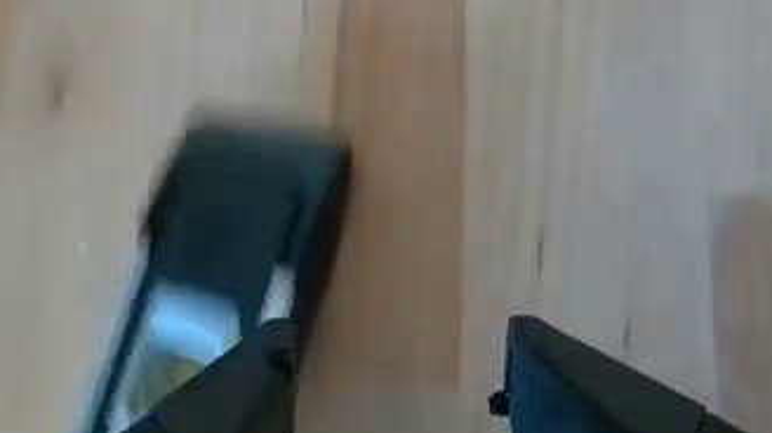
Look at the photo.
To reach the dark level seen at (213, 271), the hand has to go left.
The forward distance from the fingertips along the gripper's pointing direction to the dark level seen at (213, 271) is 0.043 meters.
